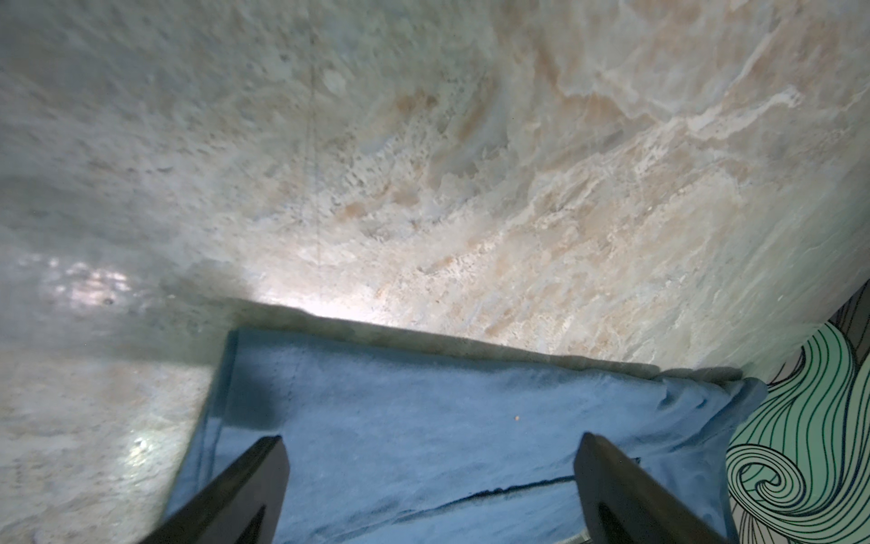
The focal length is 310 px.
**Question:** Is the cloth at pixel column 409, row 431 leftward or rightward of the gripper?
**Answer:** left

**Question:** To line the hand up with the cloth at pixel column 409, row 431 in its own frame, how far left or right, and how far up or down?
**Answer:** Left: 1.0 cm / down: 4.3 cm.

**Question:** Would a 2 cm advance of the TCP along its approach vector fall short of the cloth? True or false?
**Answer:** True.

